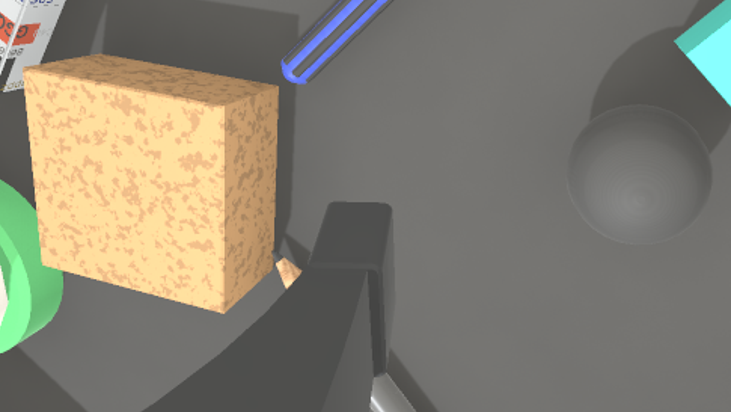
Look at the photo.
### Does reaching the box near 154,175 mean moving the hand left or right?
left

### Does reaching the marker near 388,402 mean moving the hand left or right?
left

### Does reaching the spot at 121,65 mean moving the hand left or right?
left

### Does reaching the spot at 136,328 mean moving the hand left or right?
left

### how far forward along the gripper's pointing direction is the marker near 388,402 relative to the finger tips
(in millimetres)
90 mm

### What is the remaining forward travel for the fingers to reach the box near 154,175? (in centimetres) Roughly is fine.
10 cm

